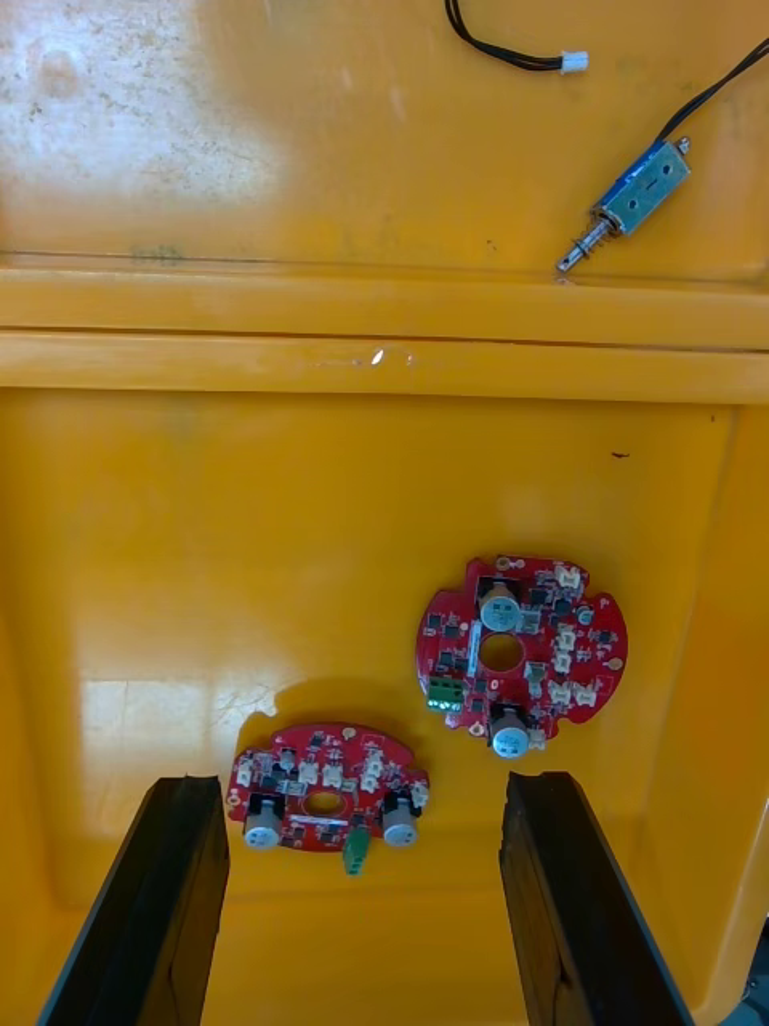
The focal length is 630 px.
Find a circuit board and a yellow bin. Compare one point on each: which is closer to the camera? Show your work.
Circuit board: pixel (551, 650), depth ≈ 27.4 cm
Yellow bin: pixel (260, 343), depth ≈ 17.2 cm
Depths: 17.2 < 27.4
Closer: yellow bin
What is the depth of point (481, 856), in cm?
32.8
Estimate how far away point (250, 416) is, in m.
0.242
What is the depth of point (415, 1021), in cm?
28.5
